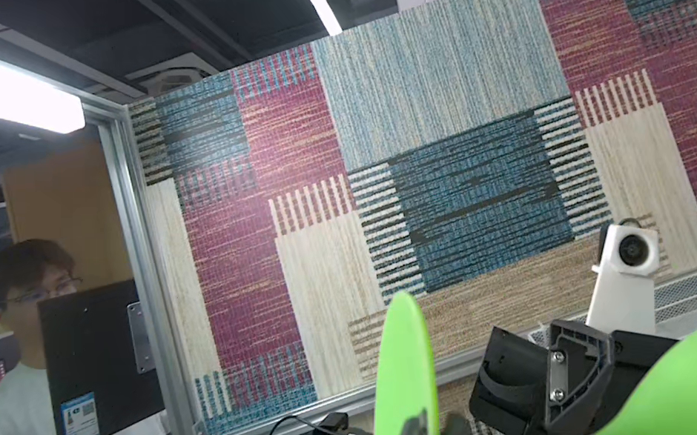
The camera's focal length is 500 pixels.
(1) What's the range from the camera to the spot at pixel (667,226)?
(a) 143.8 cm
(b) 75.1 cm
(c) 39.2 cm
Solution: b
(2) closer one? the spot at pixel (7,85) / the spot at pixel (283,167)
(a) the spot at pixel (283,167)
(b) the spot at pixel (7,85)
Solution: b
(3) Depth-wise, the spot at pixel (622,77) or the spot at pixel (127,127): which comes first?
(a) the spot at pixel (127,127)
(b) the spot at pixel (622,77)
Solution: b
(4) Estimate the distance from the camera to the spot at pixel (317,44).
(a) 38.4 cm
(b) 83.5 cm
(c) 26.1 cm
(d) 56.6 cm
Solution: b
